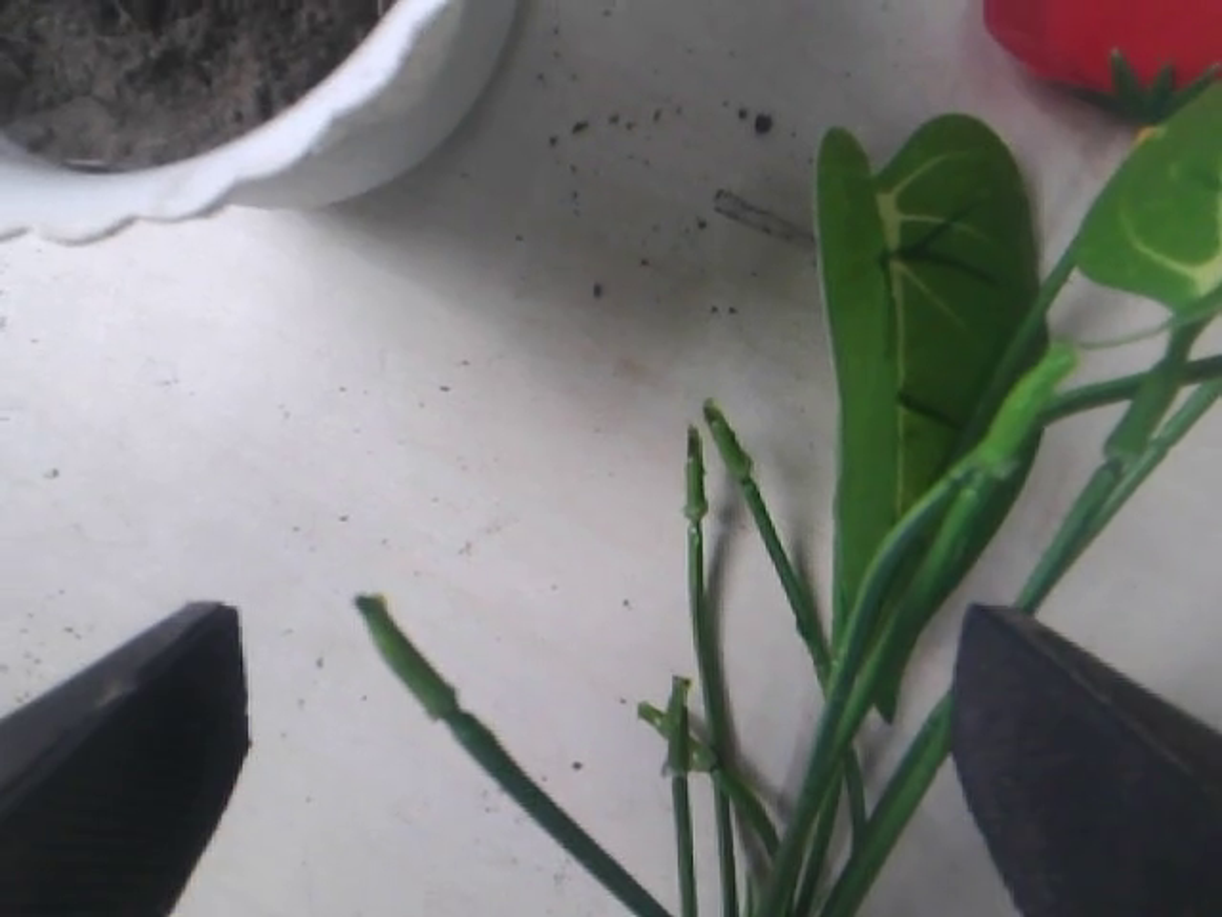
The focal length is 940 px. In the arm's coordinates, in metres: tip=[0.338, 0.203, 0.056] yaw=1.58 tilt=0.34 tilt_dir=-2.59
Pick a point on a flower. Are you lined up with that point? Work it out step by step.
Flower: pixel (1135, 56)
Where the gripper would land: (665, 548)
Gap right in the image ≈ 0.085 m
Gap up in the image ≈ 0.097 m
Image right, in the arm's axes = (cos(yaw), sin(yaw)) = (cos(1.58), sin(1.58)) = (-0.009, 1.000)
Image up, in the arm's axes = (-sin(yaw), cos(yaw)) = (-1.000, -0.009)
Move = gap right × image right + gap up × image up = 0.085 × (-0.009, 1.000) + 0.097 × (-1.000, -0.009) = (-0.098, 0.084) m
Target = tip + move = (0.338, 0.203) + (-0.098, 0.084) = (0.240, 0.287) m
Distance to move = √((-0.098)² + 0.084²) = 0.129 m
Lined up (within 0.02 m)? 0.129 ≥ 0.02, so no
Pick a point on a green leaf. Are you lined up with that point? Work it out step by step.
Green leaf: pixel (927, 239)
Where the gripper would land: (665, 548)
Gap right in the image ≈ 0.047 m
Gap up in the image ≈ 0.062 m
Image right, in the arm's axes = (cos(yaw), sin(yaw)) = (cos(1.58), sin(1.58)) = (-0.009, 1.000)
Image up, in the arm's axes = (-sin(yaw), cos(yaw)) = (-1.000, -0.009)
Move = gap right × image right + gap up × image up = 0.047 × (-0.009, 1.000) + 0.062 × (-1.000, -0.009) = (-0.062, 0.046) m
Target = tip + move = (0.338, 0.203) + (-0.062, 0.046) = (0.276, 0.249) m
Distance to move = √((-0.062)² + 0.046²) = 0.077 m
Lined up (within 0.02 m)? 0.077 ≥ 0.02, so no
